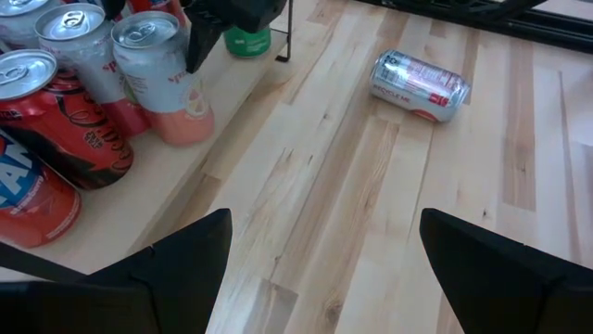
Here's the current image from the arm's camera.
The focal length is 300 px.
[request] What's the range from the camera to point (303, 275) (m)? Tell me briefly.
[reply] The camera is separated from point (303, 275) by 0.307 meters.
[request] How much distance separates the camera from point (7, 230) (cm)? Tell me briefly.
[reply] Point (7, 230) lies at roughly 23.2 centimeters from the camera.
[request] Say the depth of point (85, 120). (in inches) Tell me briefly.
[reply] In camera coordinates, point (85, 120) has a depth of 9.4 inches.
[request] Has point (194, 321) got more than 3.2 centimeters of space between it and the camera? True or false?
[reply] true
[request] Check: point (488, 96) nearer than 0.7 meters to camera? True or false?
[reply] true
